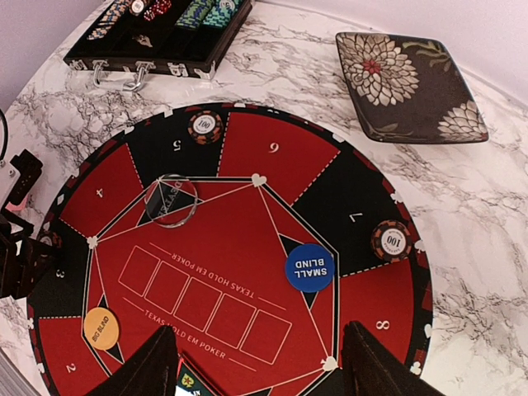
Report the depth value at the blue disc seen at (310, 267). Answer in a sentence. The camera is separated from the blue disc seen at (310, 267) by 26.7 cm.
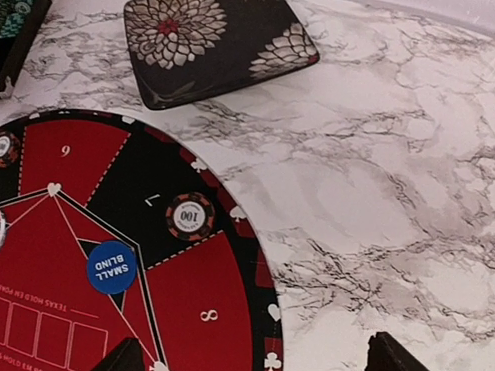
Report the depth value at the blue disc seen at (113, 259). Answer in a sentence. The camera is separated from the blue disc seen at (113, 259) by 28.4 cm.
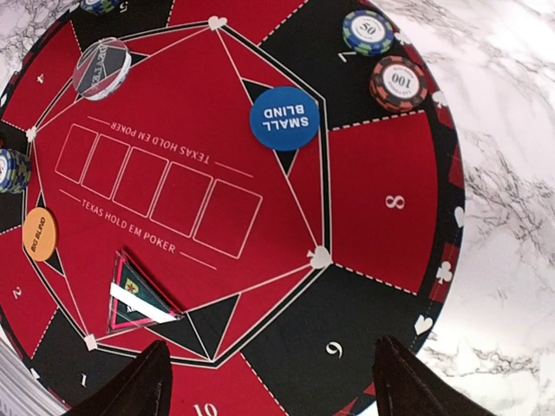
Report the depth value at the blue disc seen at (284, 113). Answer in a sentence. The camera is separated from the blue disc seen at (284, 113) by 20.2 cm.
